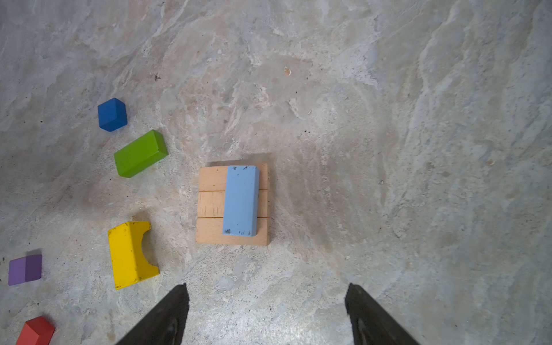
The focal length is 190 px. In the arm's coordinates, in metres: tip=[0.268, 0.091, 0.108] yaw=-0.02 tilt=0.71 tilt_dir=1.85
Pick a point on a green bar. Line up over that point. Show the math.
Green bar: pixel (144, 151)
Going straight down, the gripper lands at: (289, 262)
Gap right in the image ≈ -0.164 m
Gap up in the image ≈ 0.114 m
Image right, in the arm's axes = (cos(yaw), sin(yaw)) = (cos(-0.02), sin(-0.02)) = (1.000, -0.020)
Image up, in the arm's axes = (-sin(yaw), cos(yaw)) = (0.020, 1.000)
Move = gap right × image right + gap up × image up = -0.164 × (1.000, -0.020) + 0.114 × (0.020, 1.000) = (-0.162, 0.117) m
New position = tip + move = (0.268, 0.091) + (-0.162, 0.117) = (0.106, 0.208) m
Distance to move = √((-0.162)² + 0.117²) = 0.200 m
Already lined up (within 0.02 m)? 0.200 ≥ 0.02, so no
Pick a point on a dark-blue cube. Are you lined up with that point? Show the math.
Dark-blue cube: pixel (112, 110)
Going straight down, the gripper lands at: (289, 262)
Gap right in the image ≈ -0.219 m
Gap up in the image ≈ 0.170 m
Image right, in the arm's axes = (cos(yaw), sin(yaw)) = (cos(-0.02), sin(-0.02)) = (1.000, -0.020)
Image up, in the arm's axes = (-sin(yaw), cos(yaw)) = (0.020, 1.000)
Move = gap right × image right + gap up × image up = -0.219 × (1.000, -0.020) + 0.170 × (0.020, 1.000) = (-0.216, 0.174) m
New position = tip + move = (0.268, 0.091) + (-0.216, 0.174) = (0.052, 0.265) m
Distance to move = √((-0.216)² + 0.174²) = 0.277 m
Lined up (within 0.02 m)? 0.277 ≥ 0.02, so no
